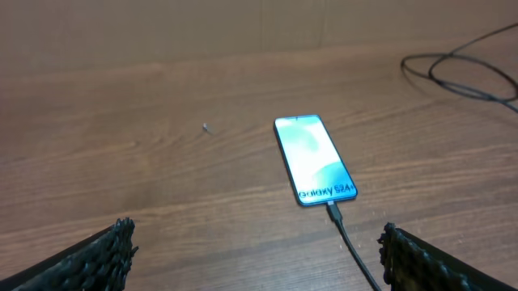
> How far do I need to slide sideways to line up with the phone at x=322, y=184?
The left/right displacement of the phone relative to the tool tip is 78 mm right.
> Going 90 mm along the direction the fingers point: short of the phone still?
Yes.
